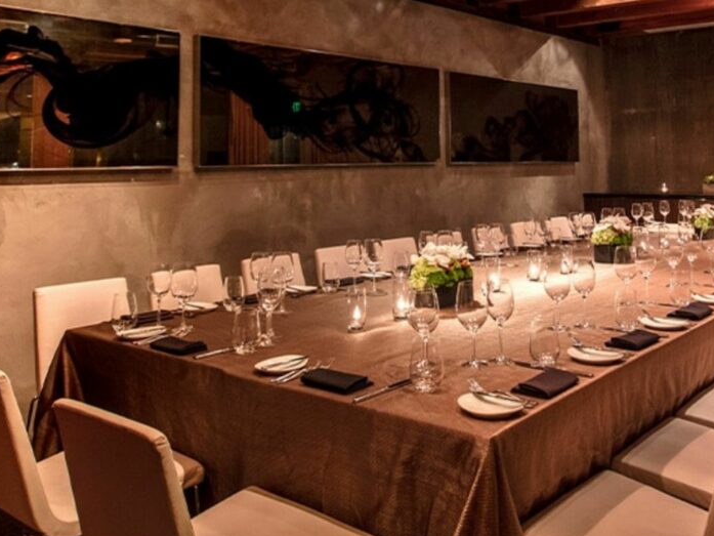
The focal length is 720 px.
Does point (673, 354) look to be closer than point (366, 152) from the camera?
Yes

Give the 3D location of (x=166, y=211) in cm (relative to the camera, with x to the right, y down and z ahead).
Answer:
(-119, -35, 461)

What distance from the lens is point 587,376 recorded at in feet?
6.29

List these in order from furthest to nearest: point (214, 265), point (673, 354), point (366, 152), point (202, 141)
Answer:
point (366, 152) → point (202, 141) → point (214, 265) → point (673, 354)

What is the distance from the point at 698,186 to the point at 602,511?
7.82 m

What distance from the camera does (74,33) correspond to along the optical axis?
4.07m

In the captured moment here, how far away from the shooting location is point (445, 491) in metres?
1.57

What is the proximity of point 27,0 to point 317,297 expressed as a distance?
2.26 meters

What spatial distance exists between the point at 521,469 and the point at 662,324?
1.06 metres

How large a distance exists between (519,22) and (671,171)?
2.97 metres

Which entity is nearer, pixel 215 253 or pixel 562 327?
pixel 562 327

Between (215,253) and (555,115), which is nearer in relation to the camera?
(215,253)

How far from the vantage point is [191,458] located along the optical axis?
2306mm

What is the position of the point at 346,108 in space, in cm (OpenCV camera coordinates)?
(-7, -124, 559)

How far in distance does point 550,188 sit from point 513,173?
747mm

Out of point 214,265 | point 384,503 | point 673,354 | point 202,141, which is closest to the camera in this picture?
point 384,503

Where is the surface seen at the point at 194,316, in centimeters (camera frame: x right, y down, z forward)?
(-67, 20, 303)

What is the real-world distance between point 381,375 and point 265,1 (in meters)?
3.81

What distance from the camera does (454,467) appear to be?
5.12 feet

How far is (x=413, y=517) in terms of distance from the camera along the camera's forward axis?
65.6 inches

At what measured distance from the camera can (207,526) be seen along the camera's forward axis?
1843mm

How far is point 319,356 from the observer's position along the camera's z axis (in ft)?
7.46

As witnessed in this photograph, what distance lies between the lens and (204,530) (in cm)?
182
